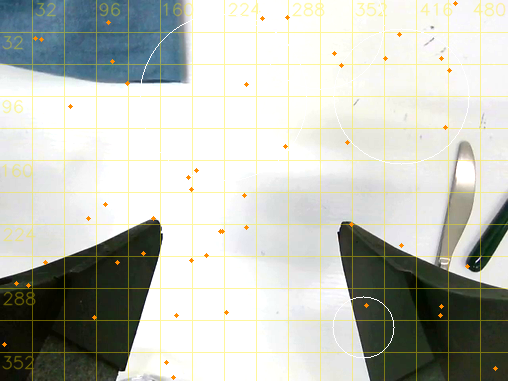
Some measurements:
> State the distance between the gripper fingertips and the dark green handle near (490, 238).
26.2 centimeters.
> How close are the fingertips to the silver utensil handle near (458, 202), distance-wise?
23.7 centimeters.
